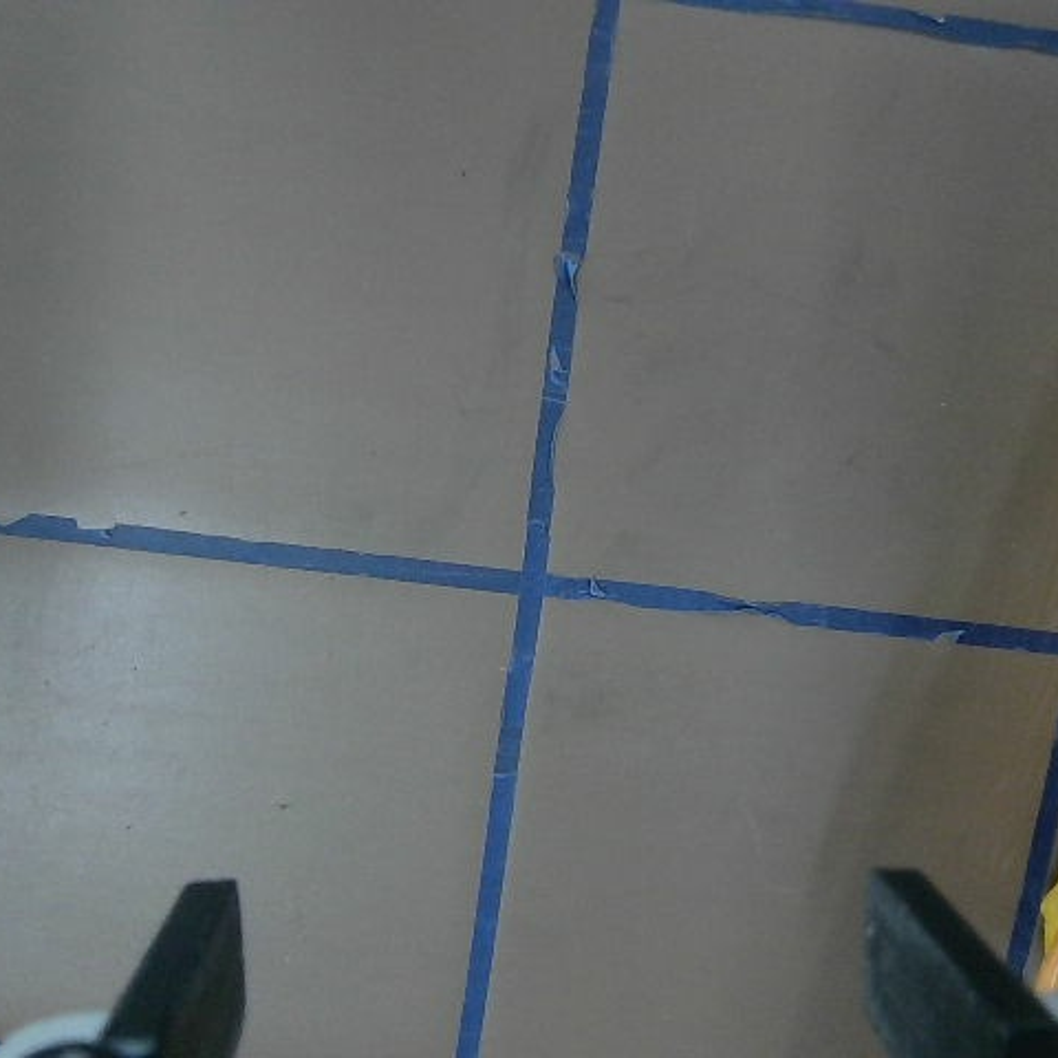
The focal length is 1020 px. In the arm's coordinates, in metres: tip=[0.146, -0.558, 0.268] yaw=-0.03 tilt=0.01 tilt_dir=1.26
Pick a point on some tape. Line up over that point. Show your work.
Tape: at (1021, 42)
Going straight down, the gripper lands at: (498, 618)
Offset right in the picture ~ 0.207 m
Offset up in the picture ~ 0.225 m
Picture right, in the arm's axes = (cos(yaw), sin(yaw)) = (cos(-0.03), sin(-0.03)) = (1.000, -0.030)
Picture up, in the arm's axes = (-sin(yaw), cos(yaw)) = (0.030, 1.000)
Move = offset right * picture right + offset up * picture up = 0.207 * (1.000, -0.030) + 0.225 * (0.030, 1.000) = (0.214, 0.219) m
Goal = tip + move = (0.146, -0.558) + (0.214, 0.219) = (0.360, -0.339) m
Distance to move = sqrt(0.214**2 + 0.219**2) = 0.306 m
Lined up before the move (within 0.02 m)? 0.306 >= 0.02, so no
